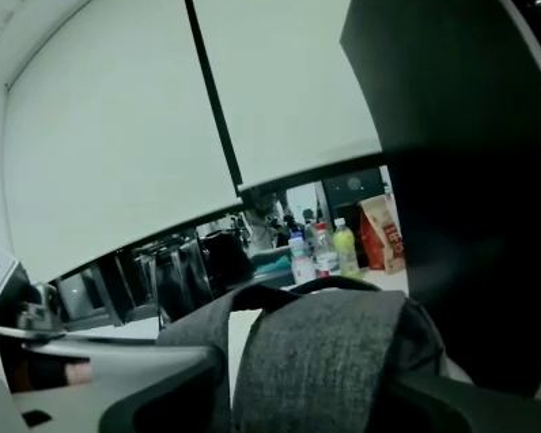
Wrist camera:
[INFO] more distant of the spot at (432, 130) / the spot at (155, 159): spot at (155, 159)
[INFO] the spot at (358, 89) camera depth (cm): 65.9
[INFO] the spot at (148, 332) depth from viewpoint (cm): 68.4
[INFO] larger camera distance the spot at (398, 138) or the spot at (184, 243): spot at (184, 243)
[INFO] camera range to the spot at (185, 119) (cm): 72.0
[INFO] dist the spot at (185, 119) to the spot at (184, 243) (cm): 44.9
